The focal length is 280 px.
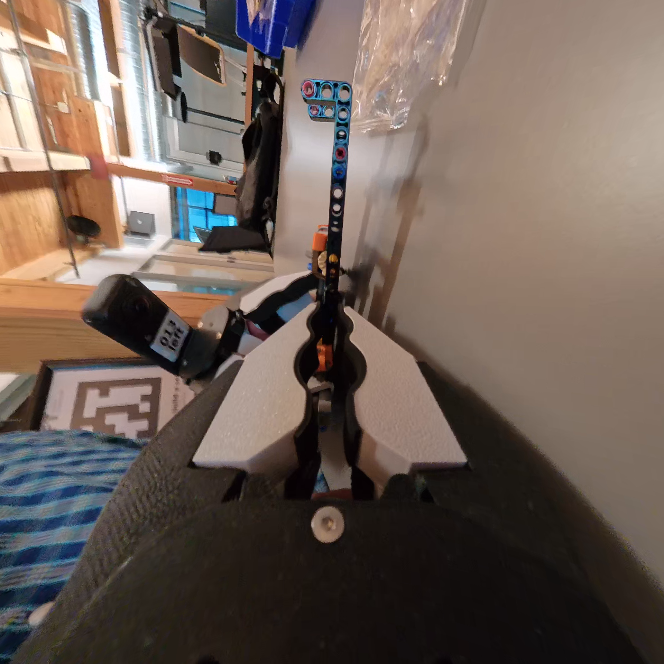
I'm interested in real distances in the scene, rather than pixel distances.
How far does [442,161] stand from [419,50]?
0.07 m

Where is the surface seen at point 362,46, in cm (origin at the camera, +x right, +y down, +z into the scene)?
(2.2, -20.3, 19.8)

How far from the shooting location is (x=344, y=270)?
0.22 metres

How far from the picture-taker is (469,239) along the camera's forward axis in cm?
9.8

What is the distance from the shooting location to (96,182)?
14.030ft

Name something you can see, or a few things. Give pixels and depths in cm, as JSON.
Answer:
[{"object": "blue bin", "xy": [273, 21], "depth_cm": 40.3}]

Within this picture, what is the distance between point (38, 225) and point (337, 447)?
17.767 feet

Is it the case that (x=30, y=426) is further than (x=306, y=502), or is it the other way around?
(x=30, y=426)

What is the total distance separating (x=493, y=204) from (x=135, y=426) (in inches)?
28.20

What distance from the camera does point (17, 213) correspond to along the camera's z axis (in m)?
3.33

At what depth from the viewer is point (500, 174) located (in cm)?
8.7

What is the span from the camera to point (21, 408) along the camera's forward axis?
80.79 inches

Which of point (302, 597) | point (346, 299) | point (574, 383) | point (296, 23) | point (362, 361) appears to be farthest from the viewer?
point (296, 23)

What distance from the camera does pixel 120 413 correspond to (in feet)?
1.92

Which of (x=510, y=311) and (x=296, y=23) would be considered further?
(x=296, y=23)

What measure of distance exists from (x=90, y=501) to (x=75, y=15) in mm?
5272

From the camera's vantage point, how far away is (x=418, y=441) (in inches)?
2.68

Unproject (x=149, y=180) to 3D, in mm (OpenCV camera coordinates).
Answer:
(-2886, -2404, 4406)
